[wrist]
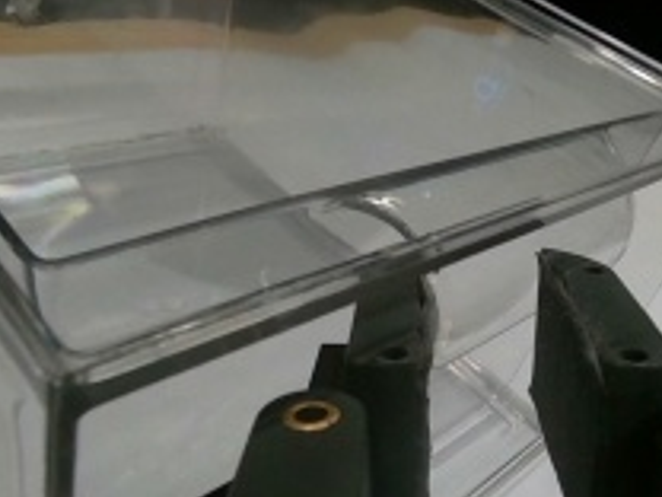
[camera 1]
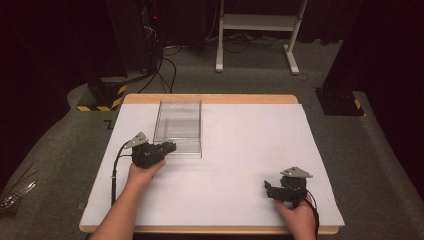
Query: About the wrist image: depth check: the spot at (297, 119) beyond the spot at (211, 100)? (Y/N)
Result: N
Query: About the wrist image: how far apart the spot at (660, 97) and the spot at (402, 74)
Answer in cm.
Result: 9.0 centimetres
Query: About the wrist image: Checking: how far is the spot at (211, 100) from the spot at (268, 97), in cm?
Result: 4.1 centimetres
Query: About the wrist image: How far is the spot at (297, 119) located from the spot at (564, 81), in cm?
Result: 12.4 centimetres
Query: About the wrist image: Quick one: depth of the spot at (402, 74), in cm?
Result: 22.4 centimetres
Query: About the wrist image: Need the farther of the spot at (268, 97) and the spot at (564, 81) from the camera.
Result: The spot at (268, 97)
